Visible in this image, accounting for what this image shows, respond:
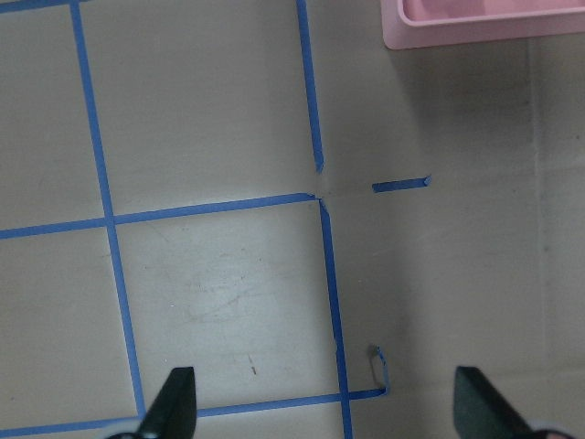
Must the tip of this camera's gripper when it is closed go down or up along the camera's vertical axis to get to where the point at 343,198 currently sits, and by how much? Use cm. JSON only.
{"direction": "up", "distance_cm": 8.3}

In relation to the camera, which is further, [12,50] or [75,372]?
[75,372]

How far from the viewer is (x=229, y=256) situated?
48.0 centimetres

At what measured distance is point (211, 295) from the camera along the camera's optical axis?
485mm

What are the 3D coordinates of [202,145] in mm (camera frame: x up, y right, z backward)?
(83, -102, -467)

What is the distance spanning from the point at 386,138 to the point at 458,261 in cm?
16.1

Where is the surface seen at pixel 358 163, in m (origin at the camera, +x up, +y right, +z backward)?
(0.064, 0.071, -0.468)

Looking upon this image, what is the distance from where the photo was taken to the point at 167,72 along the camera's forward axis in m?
0.458

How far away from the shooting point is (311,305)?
0.486 m

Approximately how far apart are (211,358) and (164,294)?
92 millimetres

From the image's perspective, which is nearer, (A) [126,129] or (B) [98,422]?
(A) [126,129]

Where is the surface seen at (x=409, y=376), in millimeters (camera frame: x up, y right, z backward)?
(-181, 134, -495)

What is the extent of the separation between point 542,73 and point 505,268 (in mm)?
217

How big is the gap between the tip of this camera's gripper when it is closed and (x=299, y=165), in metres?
0.331

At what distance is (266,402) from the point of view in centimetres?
49.9

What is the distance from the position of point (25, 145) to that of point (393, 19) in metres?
0.409

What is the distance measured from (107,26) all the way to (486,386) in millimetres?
489

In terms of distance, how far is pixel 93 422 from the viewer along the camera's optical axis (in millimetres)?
502

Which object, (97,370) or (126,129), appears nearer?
(126,129)

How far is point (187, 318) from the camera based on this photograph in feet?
1.601

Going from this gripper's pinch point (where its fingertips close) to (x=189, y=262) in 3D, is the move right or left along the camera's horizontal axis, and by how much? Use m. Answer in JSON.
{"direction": "left", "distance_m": 0.132}

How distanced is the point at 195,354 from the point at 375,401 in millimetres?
218

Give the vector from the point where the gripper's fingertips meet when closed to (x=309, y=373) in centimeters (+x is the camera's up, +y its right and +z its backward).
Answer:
(-12.0, 0.4, -33.5)

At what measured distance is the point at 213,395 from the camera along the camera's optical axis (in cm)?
49.8

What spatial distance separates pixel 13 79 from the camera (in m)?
0.459
